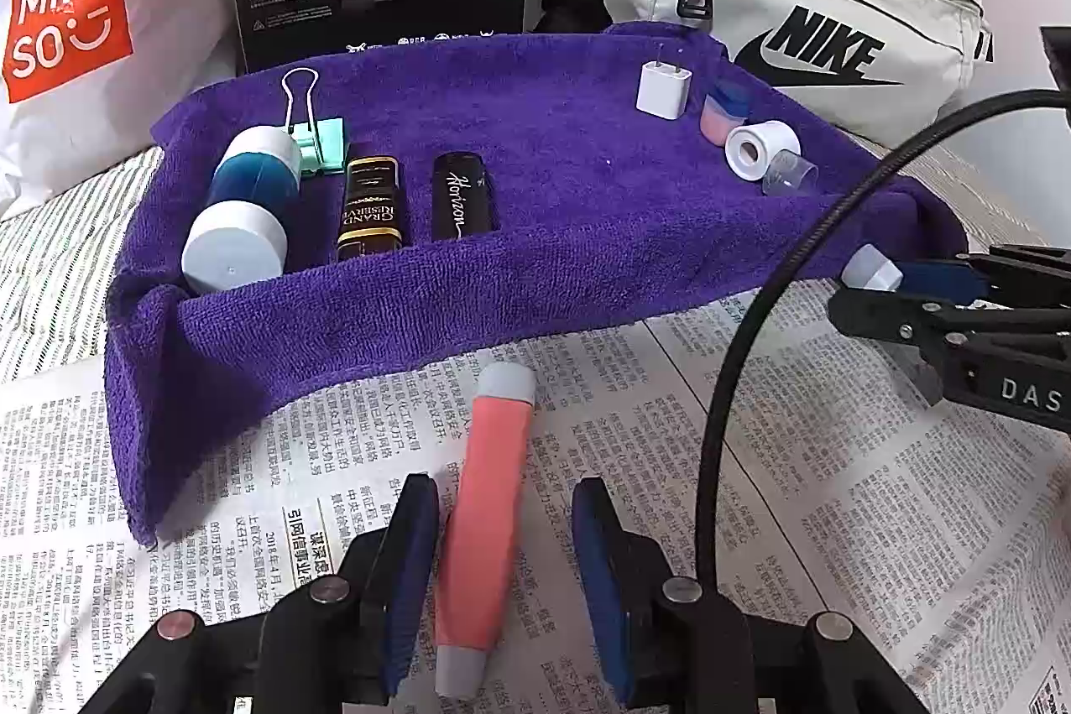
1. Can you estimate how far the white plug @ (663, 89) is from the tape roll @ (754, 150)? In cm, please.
About 7 centimetres apart.
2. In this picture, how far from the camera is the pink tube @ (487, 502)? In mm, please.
Close to 116 millimetres.
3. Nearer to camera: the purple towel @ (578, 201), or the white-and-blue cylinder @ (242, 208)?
That would be the white-and-blue cylinder.
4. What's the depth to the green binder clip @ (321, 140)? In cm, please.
I'd estimate 21 centimetres.
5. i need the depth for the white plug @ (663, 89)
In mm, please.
The depth is 260 millimetres.
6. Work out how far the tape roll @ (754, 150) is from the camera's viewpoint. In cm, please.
Depth: 22 centimetres.
